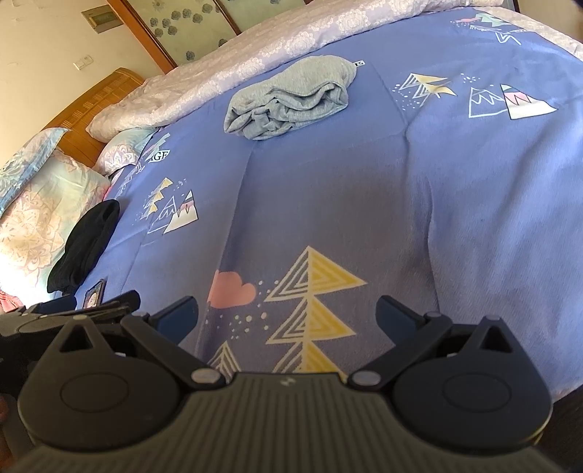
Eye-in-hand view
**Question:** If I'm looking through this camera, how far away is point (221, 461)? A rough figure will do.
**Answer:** 3 cm.

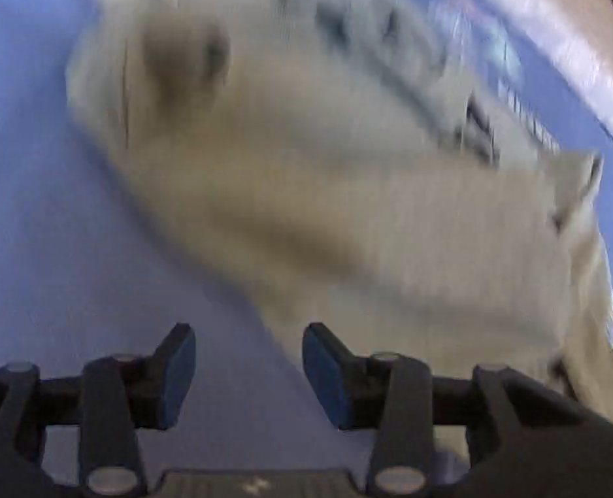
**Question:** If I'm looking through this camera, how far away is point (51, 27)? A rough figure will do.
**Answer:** 19 cm.

